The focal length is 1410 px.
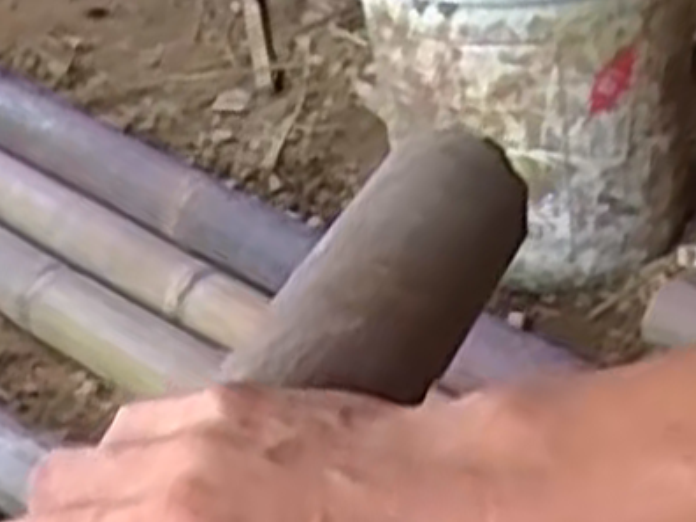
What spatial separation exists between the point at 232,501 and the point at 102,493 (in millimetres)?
40

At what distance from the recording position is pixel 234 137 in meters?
1.450

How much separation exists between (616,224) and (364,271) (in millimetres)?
747

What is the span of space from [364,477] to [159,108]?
3.876 ft

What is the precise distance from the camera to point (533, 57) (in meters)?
1.048

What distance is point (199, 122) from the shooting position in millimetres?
1476

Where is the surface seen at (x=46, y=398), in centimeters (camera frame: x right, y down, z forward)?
(-24.1, 11.0, 115.9)

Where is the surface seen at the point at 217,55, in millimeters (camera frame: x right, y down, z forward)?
(-145, -228, 1574)

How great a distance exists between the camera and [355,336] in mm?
434

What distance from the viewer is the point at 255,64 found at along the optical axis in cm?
156.8

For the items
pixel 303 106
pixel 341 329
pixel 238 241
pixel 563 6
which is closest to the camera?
pixel 341 329

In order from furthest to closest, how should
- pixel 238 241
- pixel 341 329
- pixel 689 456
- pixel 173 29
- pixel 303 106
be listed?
1. pixel 173 29
2. pixel 303 106
3. pixel 238 241
4. pixel 341 329
5. pixel 689 456

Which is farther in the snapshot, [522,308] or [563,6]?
[522,308]

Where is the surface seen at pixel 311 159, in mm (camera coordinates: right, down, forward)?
(-36, -103, 1425)

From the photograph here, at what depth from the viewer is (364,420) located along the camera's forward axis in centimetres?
37.5

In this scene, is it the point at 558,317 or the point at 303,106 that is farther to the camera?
the point at 303,106

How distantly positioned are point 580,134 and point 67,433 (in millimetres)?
466

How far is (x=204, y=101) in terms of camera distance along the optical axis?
1514mm

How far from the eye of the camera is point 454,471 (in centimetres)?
35.6

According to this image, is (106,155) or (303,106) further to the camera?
(303,106)

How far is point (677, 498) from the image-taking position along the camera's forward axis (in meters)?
0.340

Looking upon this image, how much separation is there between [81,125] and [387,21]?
0.324m

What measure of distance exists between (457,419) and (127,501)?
8.6 cm
